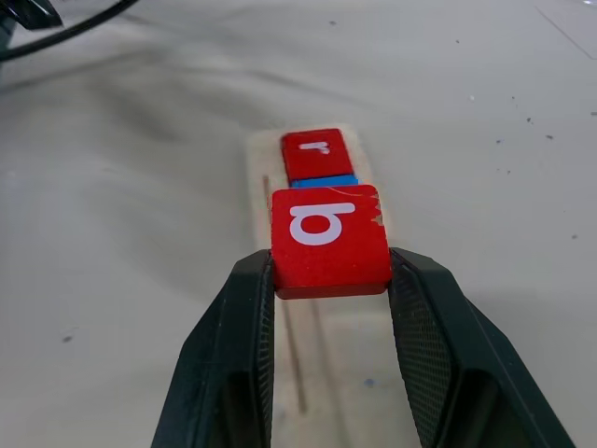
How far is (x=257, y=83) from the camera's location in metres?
0.231

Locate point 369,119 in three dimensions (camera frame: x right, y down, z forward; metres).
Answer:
(0.044, -0.061, 0.212)

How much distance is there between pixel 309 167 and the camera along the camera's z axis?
7.09 inches

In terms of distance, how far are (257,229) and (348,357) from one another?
68mm

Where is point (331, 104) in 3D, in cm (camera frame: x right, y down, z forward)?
(2.3, -7.2, 22.0)

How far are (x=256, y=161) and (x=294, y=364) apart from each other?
4.07 inches

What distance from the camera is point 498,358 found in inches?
2.38

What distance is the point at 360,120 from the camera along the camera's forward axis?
21.2cm

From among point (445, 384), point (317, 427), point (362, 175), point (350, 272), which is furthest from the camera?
point (362, 175)

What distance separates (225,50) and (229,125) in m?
0.080

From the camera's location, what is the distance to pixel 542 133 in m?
0.209

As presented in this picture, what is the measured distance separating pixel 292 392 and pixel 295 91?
0.565 feet

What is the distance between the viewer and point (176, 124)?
20.9 cm

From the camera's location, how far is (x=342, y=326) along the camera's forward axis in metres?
0.142

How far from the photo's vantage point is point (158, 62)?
24.5 centimetres

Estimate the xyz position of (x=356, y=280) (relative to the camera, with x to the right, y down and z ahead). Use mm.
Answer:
(15, 14, 89)

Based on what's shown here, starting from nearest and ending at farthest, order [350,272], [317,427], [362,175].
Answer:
[350,272]
[317,427]
[362,175]

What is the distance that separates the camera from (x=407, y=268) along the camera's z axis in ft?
0.273

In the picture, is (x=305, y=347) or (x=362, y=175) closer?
(x=305, y=347)

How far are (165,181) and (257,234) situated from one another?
5.8 centimetres

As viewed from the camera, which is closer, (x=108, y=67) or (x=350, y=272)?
(x=350, y=272)

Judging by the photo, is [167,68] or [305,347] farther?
[167,68]
